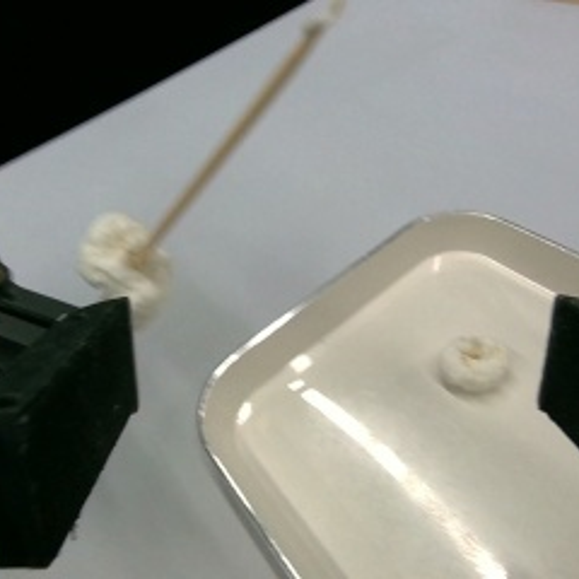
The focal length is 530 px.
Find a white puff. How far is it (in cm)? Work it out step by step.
Pixel: (474, 355)
Edge pixels: (440, 364), (507, 364)
Span in the image = 507 - 440 = 67 px
Actual span ~ 2.3 cm
Depth = focal length * actual span / span in the image = 530 * 2.3 / 67 = 18.2 cm
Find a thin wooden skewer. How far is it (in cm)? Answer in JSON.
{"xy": [271, 85], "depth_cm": 38.2}
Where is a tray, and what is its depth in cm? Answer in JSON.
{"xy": [396, 476], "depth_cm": 17.4}
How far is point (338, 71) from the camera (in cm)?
39.5
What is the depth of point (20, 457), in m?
0.062
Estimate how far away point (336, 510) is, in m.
0.172
